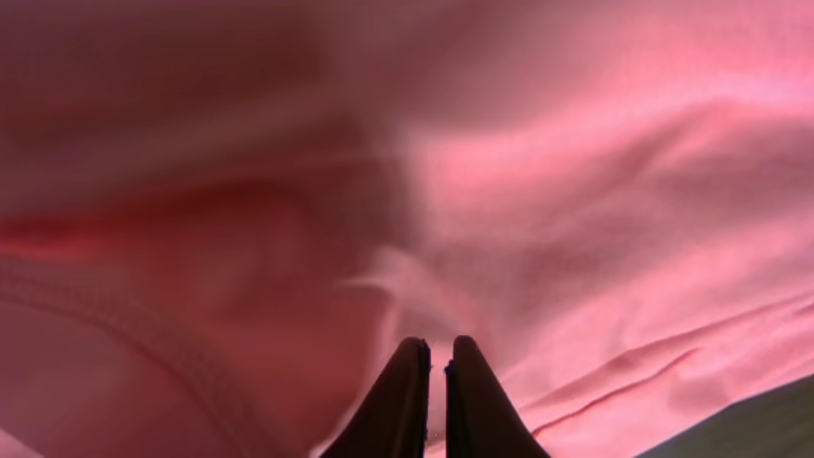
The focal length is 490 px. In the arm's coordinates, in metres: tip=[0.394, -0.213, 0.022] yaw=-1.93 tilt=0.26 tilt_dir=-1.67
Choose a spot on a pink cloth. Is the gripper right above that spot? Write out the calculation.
Pink cloth: pixel (542, 150)
Where the gripper would land: (409, 309)
Error right in the picture ≈ 0.029 m
Error up in the picture ≈ 0.036 m
Picture right, in the arm's axes = (cos(yaw), sin(yaw)) = (cos(-1.93), sin(-1.93)) = (-0.352, -0.936)
Picture up, in the arm's axes = (-sin(yaw), cos(yaw)) = (0.936, -0.352)
Move = error right × picture right + error up × picture up = 0.029 × (-0.352, -0.936) + 0.036 × (0.936, -0.352) = (0.023, -0.040) m
New position = tip + move = (0.394, -0.213) + (0.023, -0.040) = (0.417, -0.253) m
Distance to move = √(0.023² + (-0.040)²) = 0.046 m
Lined up (within 0.02 m)? 0.046 ≥ 0.02, so no
